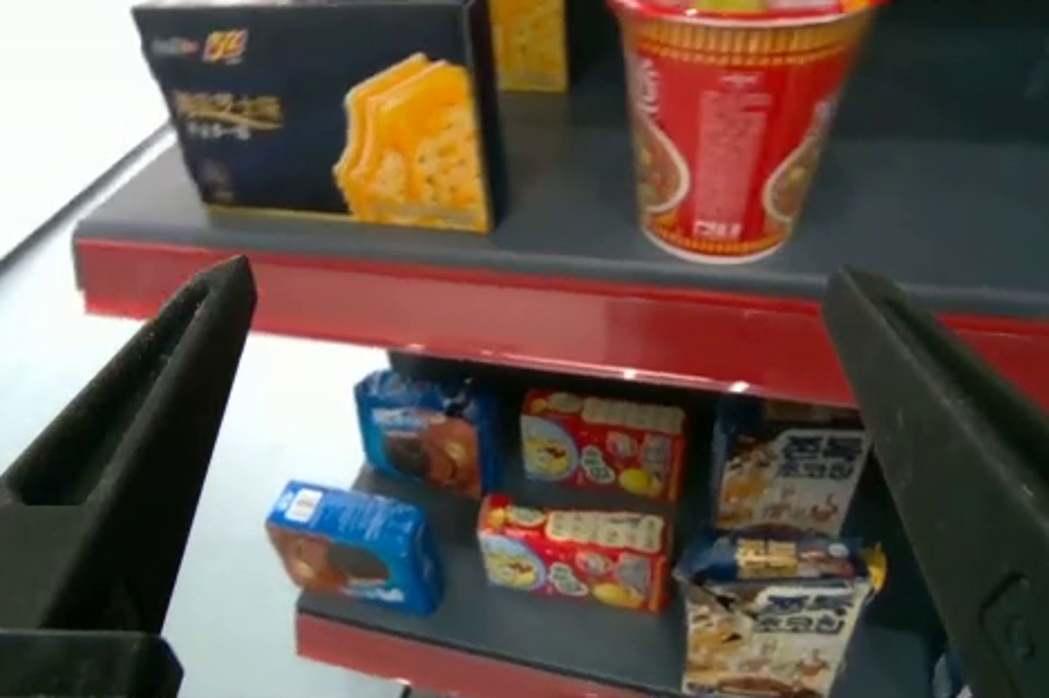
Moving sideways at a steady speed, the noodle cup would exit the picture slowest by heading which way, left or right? left
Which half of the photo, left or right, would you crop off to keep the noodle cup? left
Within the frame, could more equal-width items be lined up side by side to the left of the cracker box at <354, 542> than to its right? no
